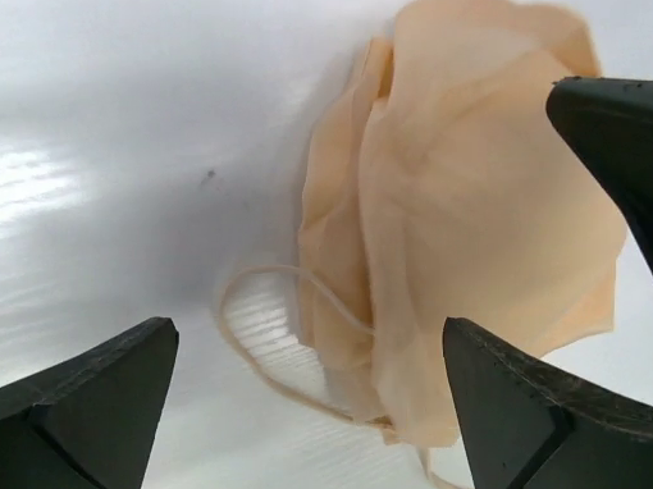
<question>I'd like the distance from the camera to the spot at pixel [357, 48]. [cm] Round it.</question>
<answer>21 cm</answer>
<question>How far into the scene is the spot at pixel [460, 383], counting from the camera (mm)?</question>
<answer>131 mm</answer>
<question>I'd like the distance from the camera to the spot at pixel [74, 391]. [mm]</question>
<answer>90 mm</answer>
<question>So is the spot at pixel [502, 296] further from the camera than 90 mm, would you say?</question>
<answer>yes</answer>
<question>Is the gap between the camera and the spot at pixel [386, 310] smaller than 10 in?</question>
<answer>yes</answer>
